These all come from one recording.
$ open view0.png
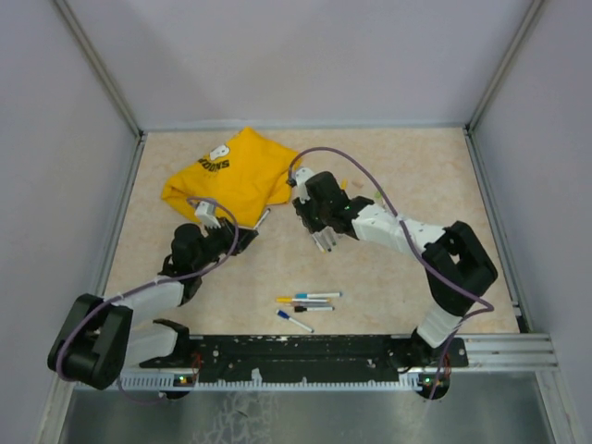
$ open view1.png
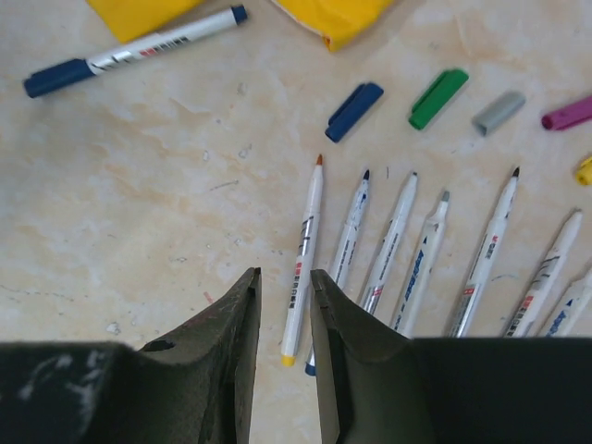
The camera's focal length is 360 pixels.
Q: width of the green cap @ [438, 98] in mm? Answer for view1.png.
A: 15 millimetres
